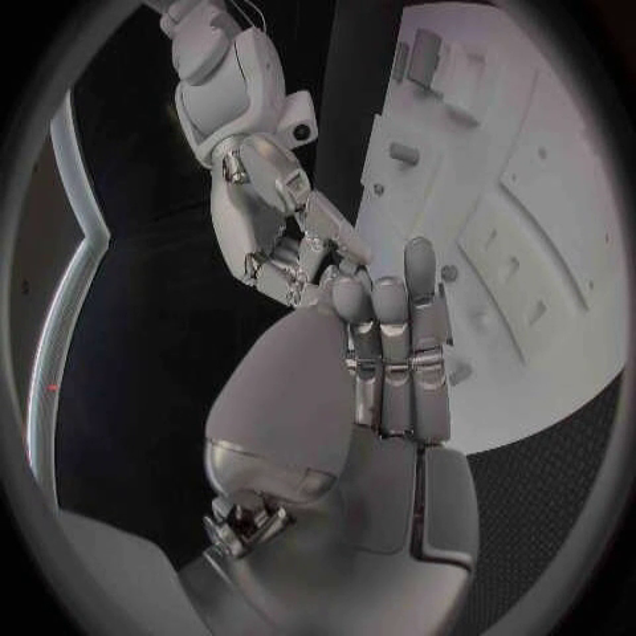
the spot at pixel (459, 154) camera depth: 120 mm
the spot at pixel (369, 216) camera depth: 296 mm
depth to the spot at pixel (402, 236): 227 mm
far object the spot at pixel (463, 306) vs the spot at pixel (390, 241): the spot at pixel (390, 241)
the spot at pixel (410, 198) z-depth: 191 mm
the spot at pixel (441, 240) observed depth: 166 mm
